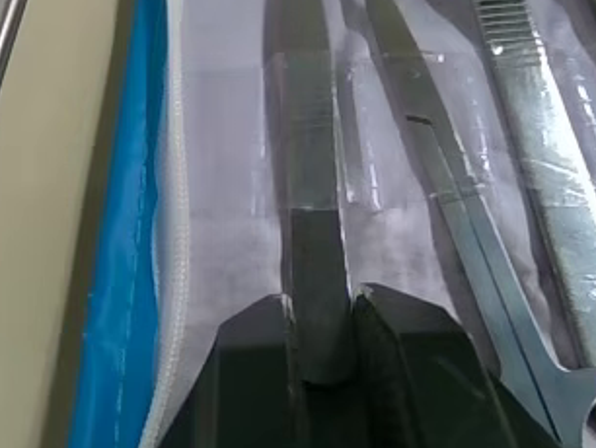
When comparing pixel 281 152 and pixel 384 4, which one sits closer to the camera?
pixel 281 152

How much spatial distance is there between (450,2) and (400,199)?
5.0cm

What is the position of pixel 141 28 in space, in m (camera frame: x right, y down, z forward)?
(-0.028, -0.035, 0.138)

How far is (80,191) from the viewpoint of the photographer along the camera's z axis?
0.410 ft

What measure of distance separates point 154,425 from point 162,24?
2.96 inches

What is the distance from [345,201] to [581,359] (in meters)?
0.04

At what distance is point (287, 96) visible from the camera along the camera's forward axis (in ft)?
0.42

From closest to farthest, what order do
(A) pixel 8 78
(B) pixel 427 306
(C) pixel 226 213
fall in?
(B) pixel 427 306 → (C) pixel 226 213 → (A) pixel 8 78

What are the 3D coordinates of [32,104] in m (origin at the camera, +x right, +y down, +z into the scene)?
(-0.048, -0.022, 0.138)

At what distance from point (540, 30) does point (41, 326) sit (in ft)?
0.32

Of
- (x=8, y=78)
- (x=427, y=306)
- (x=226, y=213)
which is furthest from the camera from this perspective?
(x=8, y=78)

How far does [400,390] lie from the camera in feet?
0.24

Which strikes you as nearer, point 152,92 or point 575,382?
point 575,382

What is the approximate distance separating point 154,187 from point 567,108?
0.07 m

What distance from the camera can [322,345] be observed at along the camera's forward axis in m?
0.10

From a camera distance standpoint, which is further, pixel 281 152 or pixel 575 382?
pixel 281 152

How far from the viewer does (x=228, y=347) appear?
8.3cm

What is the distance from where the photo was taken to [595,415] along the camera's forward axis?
0.319 feet

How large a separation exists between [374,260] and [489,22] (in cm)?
5.5

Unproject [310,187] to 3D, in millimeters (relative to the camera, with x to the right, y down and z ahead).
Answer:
(2, -5, 116)

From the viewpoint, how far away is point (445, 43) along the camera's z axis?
0.14 meters

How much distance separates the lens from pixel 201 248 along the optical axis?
10.9cm

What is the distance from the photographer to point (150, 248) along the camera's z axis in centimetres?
11.0
